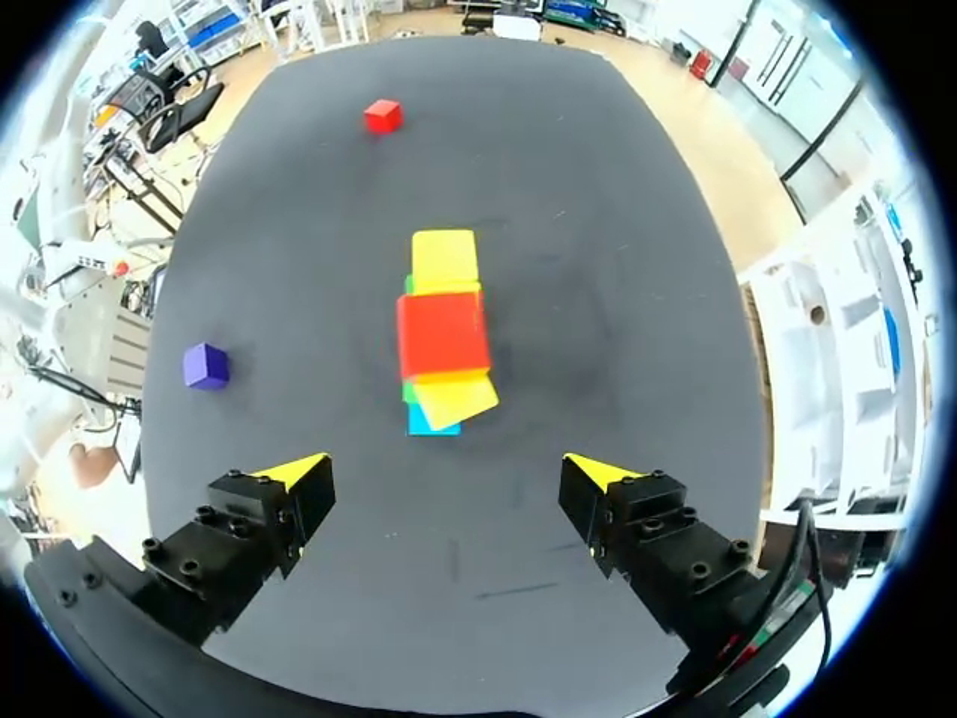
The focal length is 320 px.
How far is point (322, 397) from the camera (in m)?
0.219
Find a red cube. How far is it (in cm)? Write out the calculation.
Pixel: (444, 334)
Edge pixels: (398, 338), (483, 328)
Size in pixels = sqrt((483 - 398)**2 + (338 - 328)**2) = 86 px
Actual size ~ 3.0 cm
Depth = focal length * actual size / size in pixels = 320 * 3.0 / 86 = 11.2 cm
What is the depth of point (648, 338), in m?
0.233
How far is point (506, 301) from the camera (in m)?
0.239
